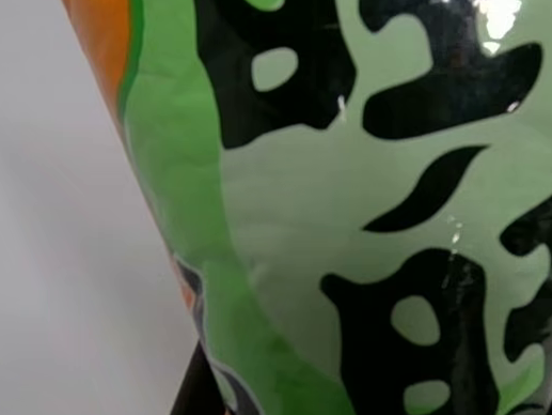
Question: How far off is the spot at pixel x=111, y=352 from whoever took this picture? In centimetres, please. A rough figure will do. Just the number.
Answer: 42

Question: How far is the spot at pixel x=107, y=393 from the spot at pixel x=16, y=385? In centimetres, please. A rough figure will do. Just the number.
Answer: 6

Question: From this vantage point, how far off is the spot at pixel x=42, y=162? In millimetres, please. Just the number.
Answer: 482

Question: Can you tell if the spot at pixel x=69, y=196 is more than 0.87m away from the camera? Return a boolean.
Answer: false

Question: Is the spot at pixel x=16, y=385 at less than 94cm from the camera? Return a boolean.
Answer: true

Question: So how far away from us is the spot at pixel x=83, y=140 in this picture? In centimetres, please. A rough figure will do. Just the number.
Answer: 49

